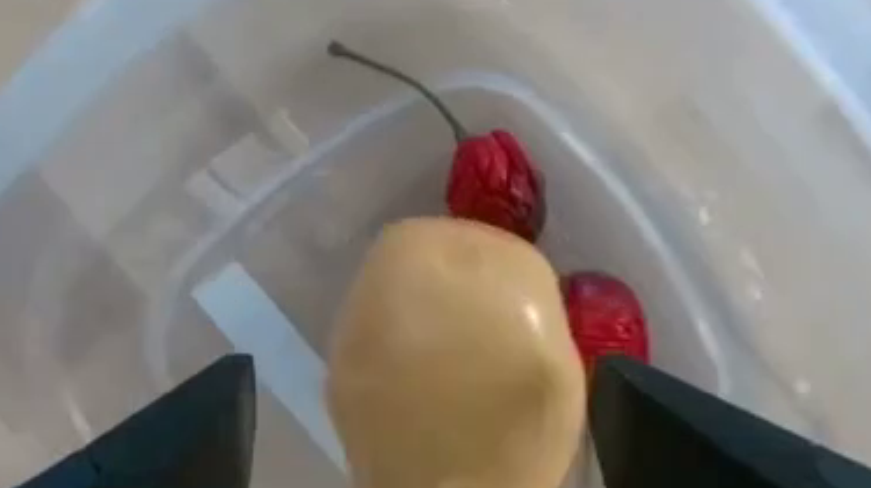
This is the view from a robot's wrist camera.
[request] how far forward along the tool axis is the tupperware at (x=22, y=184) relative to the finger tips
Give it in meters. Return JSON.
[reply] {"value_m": 0.06}
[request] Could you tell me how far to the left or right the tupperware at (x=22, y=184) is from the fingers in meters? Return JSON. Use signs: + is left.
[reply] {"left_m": 0.08}
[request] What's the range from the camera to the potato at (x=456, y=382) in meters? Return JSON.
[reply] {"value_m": 0.10}
